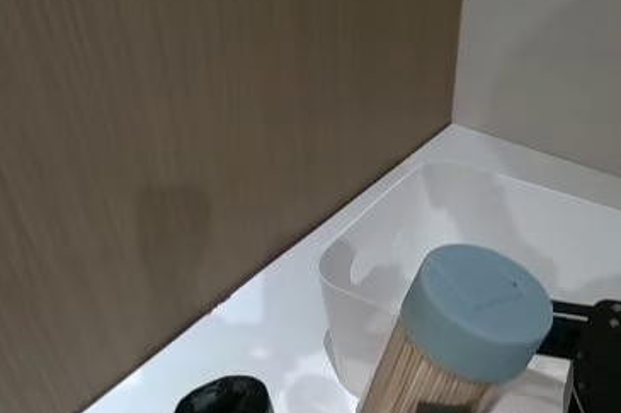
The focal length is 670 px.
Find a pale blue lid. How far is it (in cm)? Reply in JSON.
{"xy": [475, 308], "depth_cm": 22.2}
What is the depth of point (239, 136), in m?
0.552
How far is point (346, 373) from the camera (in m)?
0.522
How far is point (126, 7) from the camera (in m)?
0.418
